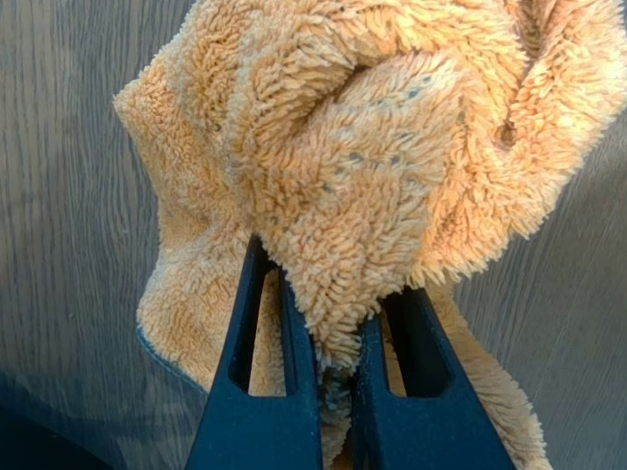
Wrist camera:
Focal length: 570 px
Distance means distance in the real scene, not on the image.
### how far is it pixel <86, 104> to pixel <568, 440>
about 49 centimeters

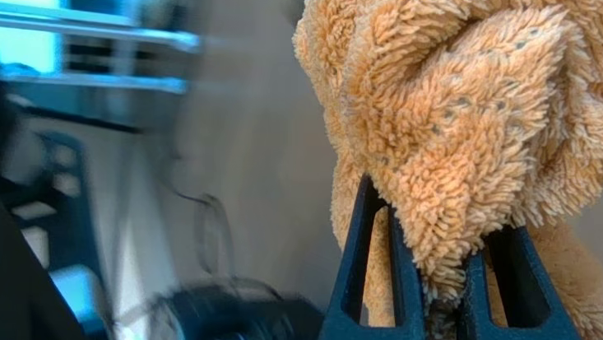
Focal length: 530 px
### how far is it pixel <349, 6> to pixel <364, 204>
about 4 centimeters

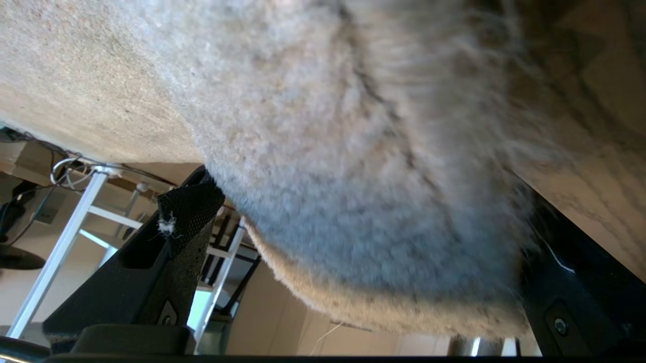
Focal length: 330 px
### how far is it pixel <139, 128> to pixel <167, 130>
about 6 centimeters

